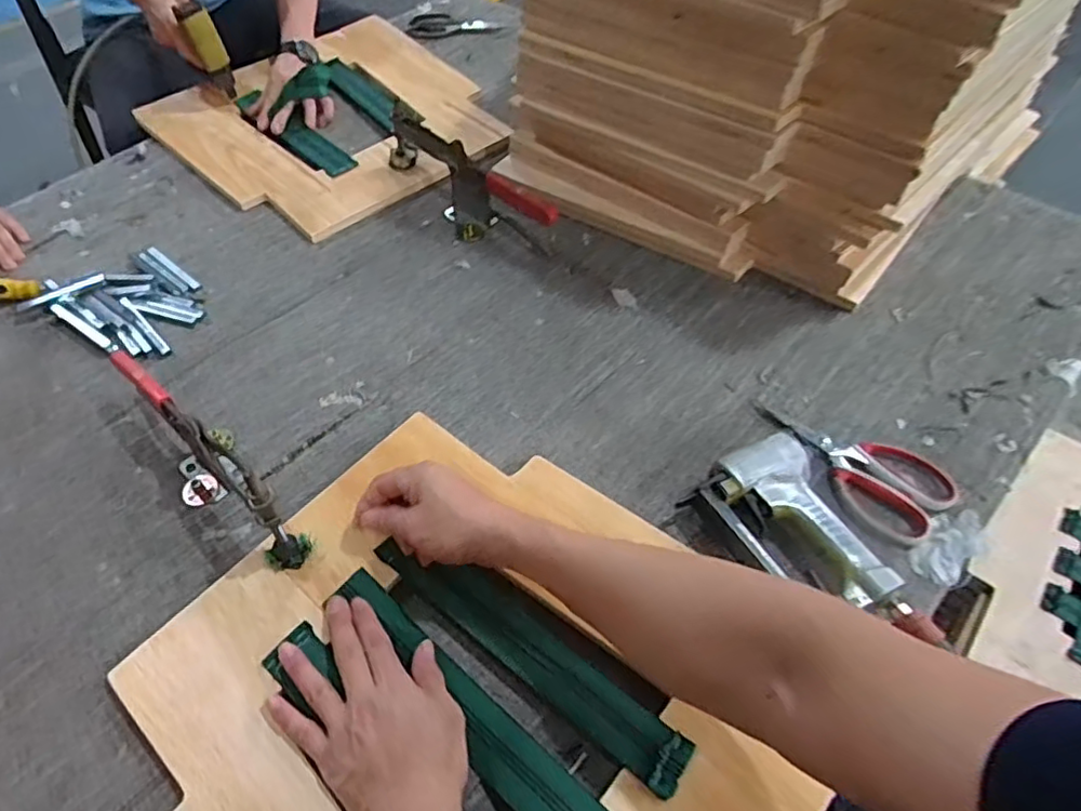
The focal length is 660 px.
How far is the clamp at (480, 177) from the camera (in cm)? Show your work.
Edge pixels: (393, 107), (556, 221)
Physical span parallel to the image plane ≈ 26.6 cm
Apparent span = √((556 - 393)² + (221 - 107)²) = 199 px
Distance from the camera = focal length × physical span / apparent span = 660 × 26.6 / 199 = 88.2 cm
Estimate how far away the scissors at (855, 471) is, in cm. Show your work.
Edge pixels: (758, 406), (929, 535)
Physical span parallel to the image plane ≈ 21.0 cm
Apparent span = √((929 - 758)² + (535 - 406)²) = 214 px
Distance from the camera = focal length × physical span / apparent span = 660 × 21.0 / 214 = 64.8 cm
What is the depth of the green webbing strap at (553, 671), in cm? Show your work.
Edge pixels: (387, 542), (676, 793)
Physical span parallel to the image plane ≈ 31.9 cm
Apparent span = √((676 - 387)² + (793 - 542)²) = 383 px
Distance from the camera = focal length × physical span / apparent span = 660 × 31.9 / 383 = 55.0 cm
